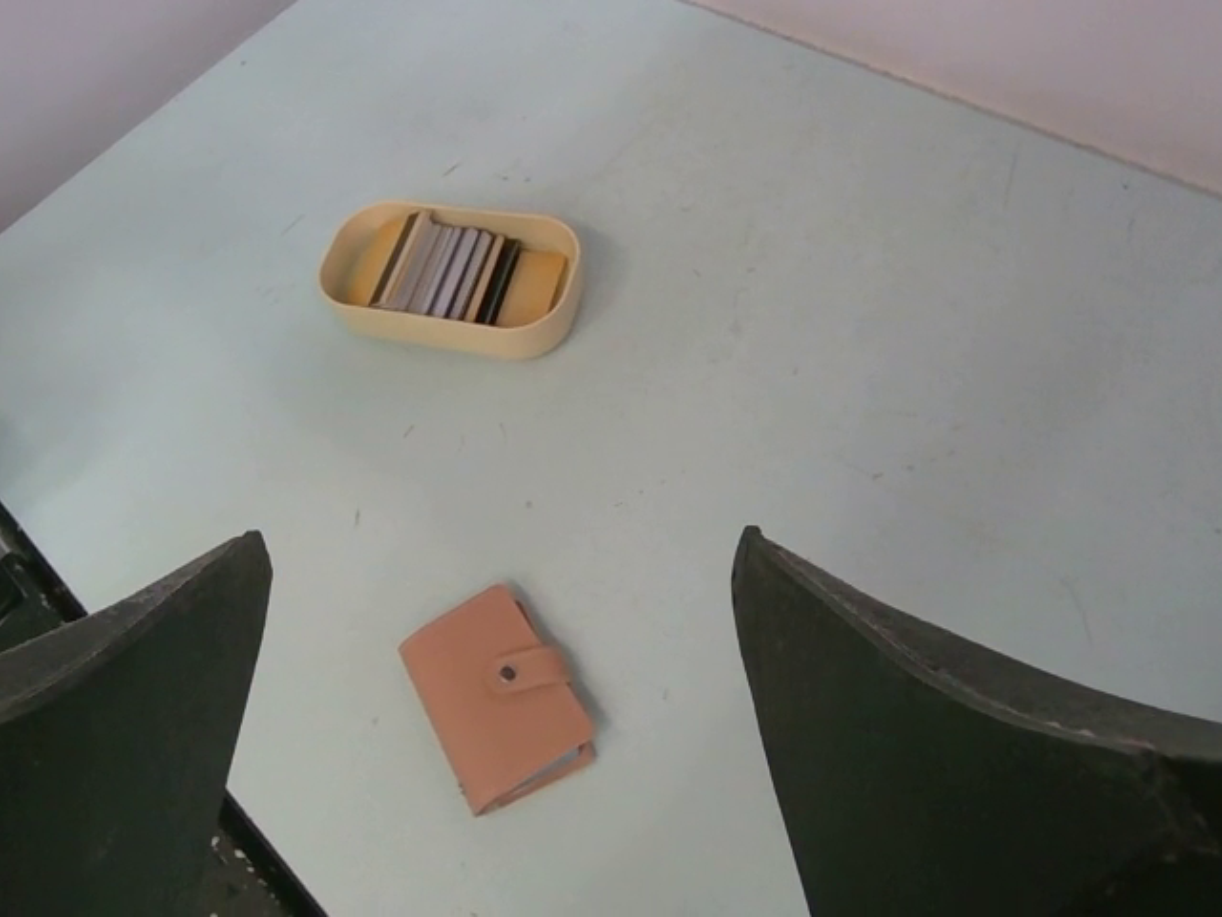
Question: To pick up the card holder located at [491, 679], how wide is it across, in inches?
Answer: 3.2 inches.

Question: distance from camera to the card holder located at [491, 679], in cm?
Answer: 46.0 centimeters.

